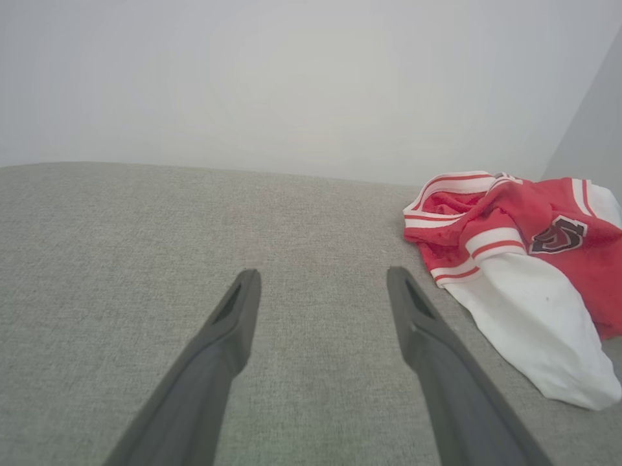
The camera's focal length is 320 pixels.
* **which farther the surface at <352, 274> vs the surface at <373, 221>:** the surface at <373, 221>
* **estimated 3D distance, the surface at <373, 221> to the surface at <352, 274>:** 8.7 cm
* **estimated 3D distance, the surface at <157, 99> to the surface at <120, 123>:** 8.0 cm
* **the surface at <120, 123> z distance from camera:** 55.6 cm
